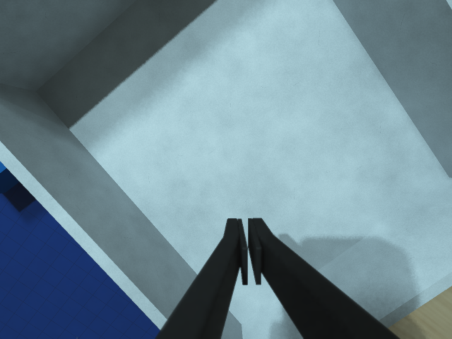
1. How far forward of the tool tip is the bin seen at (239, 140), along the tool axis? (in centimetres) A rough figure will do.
approximately 7 centimetres
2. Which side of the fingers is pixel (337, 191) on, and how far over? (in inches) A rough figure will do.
right 3 inches
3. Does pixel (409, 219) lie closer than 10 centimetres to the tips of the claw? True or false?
false
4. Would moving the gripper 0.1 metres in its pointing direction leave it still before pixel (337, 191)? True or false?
false
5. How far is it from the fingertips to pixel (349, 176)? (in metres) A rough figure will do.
approximately 0.12 metres
